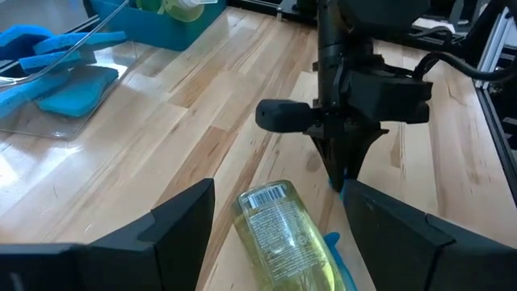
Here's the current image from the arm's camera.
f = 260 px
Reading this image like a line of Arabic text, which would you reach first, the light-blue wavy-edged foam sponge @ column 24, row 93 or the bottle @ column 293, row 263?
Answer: the bottle
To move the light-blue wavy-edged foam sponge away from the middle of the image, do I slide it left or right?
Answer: left
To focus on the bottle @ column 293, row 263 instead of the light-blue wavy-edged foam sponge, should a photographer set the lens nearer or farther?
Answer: nearer
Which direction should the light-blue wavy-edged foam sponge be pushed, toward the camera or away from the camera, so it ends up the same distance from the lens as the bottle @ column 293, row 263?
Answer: toward the camera
